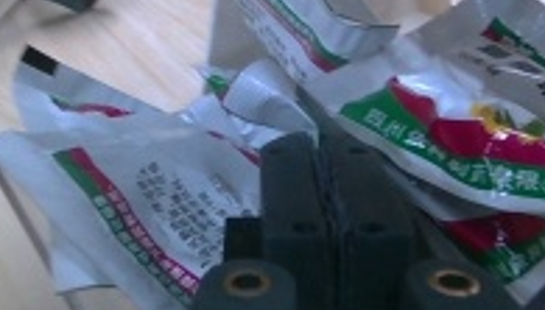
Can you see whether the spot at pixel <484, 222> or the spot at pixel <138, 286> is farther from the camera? the spot at pixel <484, 222>
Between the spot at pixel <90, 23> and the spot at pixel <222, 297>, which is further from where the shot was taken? the spot at pixel <90, 23>
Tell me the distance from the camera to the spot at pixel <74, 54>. 26.4 centimeters
